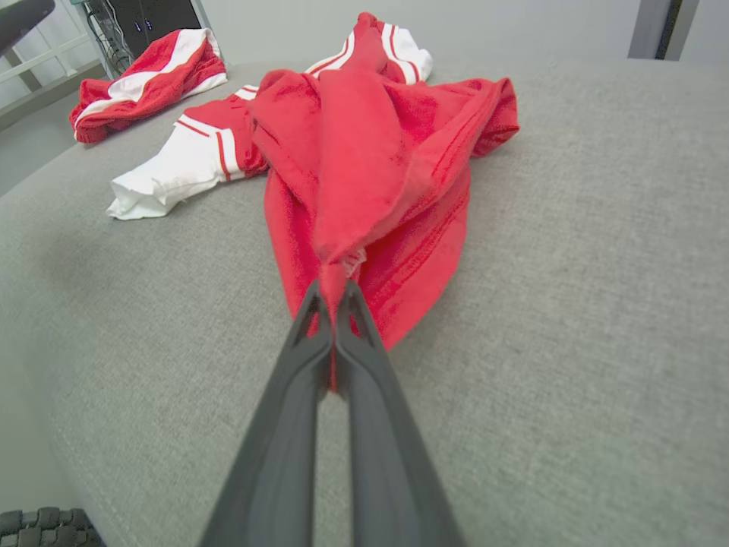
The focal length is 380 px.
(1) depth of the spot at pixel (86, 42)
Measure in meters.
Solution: 2.277
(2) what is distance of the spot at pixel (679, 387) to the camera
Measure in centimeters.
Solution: 13.0
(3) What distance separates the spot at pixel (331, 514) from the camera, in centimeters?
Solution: 12.6
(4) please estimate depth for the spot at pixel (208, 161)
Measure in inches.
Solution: 10.5
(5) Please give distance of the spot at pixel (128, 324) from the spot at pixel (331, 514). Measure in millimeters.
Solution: 161
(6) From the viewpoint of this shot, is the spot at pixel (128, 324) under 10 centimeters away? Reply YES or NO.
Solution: NO
